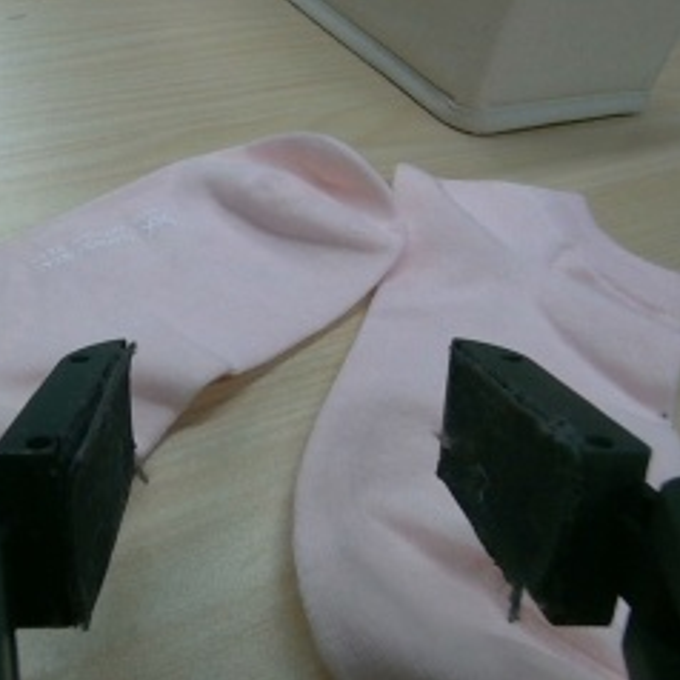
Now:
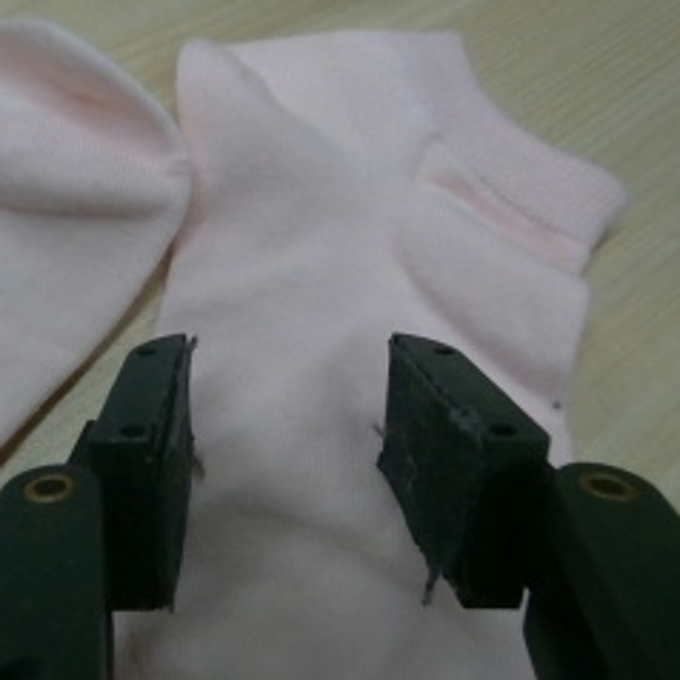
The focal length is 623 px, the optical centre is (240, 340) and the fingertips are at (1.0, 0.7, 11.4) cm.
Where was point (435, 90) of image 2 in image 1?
[566, 221]
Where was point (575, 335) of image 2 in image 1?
[678, 366]
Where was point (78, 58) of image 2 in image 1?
[341, 155]
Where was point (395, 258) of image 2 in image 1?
[538, 308]
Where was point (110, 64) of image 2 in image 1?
[363, 161]
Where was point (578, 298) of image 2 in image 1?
[679, 342]
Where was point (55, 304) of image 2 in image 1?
[306, 290]
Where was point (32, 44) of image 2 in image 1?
[310, 146]
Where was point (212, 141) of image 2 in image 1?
[418, 218]
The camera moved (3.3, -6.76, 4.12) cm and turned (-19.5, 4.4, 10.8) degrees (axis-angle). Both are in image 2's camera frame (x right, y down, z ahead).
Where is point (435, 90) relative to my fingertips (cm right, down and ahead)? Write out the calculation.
Match in image 1: (566, 221)
Lens distortion: small
With the camera's turn undone = (566, 221) rotated by (19.5, -4.4, -10.8) degrees = (499, -79)
Parallax in y = -79 - 90 = -169 px
Pixels from centre = -79 - 340 = -419 px
Depth = (focal length · move down - pixels from centre · move ahead) / parallax = (623 · (-6.76) - (-419) · 4.12) / (-169) = (-4211.48 - (-1726.28)) / (-169) = -2485.2 / (-169) = 14.7 cm
Right of the camera = (x - centre x) · depth / focal length = (435 - 240) · 14.7 / 623 = 4.6 cm
Down from the camera = (y - centre y) · depth / focal length = (90 - 340) · 14.7 / 623 = -5.9 cm
From the fingertips = (right, down, depth) - fingertips = (4.6, -5.9, 14.7) - (1.0, 0.7, 11.4) = (3.6, -6.6, 3.3) cm
Between the fingers? no
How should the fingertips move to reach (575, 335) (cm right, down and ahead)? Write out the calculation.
Match in image 1: (678, 366)
Lens distortion: small
With the camera's turn undone = (678, 366) rotated by (19.5, -4.4, -10.8) degrees = (613, 72)
Parallax in y = 72 - 335 = -263 px
Pixels from centre = 72 - 340 = -268 px
Depth = (focal length · move down - pixels from centre · move ahead) / parallax = (623 · (-6.76) - (-268) · 4.12) / (-263) = (-4211.48 - (-1104.16)) / (-263) = -3107.32 / (-263) = 11.8 cm
Right of the camera = (x - centre x) · depth / focal length = (575 - 240) · 11.8 / 623 = 6.3 cm
Down from the camera = (y - centre y) · depth / focal length = (335 - 340) · 11.8 / 623 = -0.1 cm
From the fingertips = (right, down, depth) - fingertips = (6.3, -0.1, 11.8) - (1.0, 0.7, 11.4) = (5.3, -0.8, 0.4) cm
Between the fingers? no
